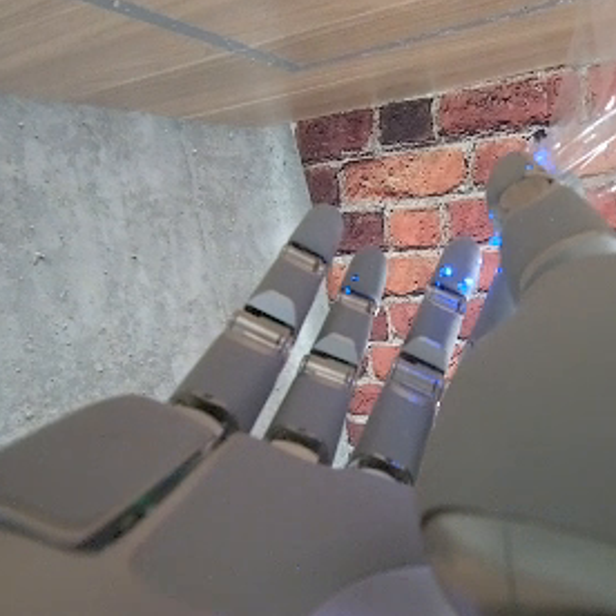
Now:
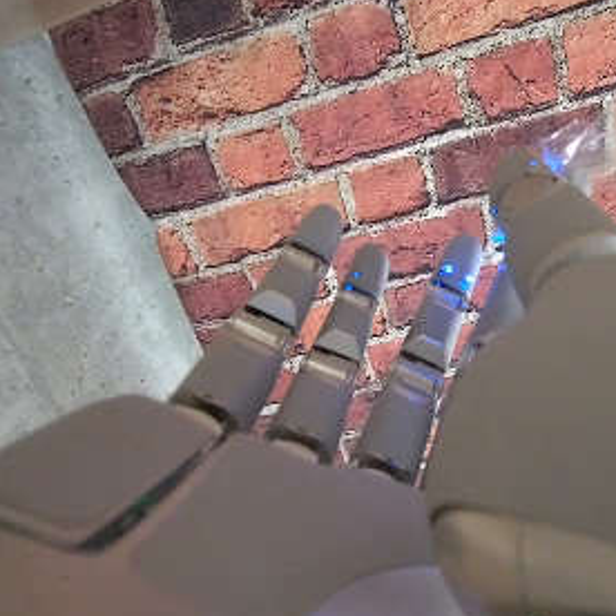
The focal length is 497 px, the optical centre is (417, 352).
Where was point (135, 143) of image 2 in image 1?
[335, 202]
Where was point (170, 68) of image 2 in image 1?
[373, 158]
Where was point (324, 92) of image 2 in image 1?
[475, 192]
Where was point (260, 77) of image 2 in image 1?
[432, 174]
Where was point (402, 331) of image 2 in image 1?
hidden
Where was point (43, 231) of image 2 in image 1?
[256, 248]
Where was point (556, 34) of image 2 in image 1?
out of view
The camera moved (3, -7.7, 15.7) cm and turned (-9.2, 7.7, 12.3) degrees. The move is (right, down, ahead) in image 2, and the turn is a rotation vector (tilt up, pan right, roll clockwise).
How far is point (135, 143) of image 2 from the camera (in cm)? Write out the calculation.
Match in image 1: (335, 202)
Lens distortion: small, but non-square pixels can throw off triangulation
Estimated depth ~ 55.7 cm
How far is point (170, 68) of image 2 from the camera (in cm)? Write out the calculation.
Match in image 1: (373, 158)
Lens distortion: small, but non-square pixels can throw off triangulation
Estimated depth ~ 52.1 cm
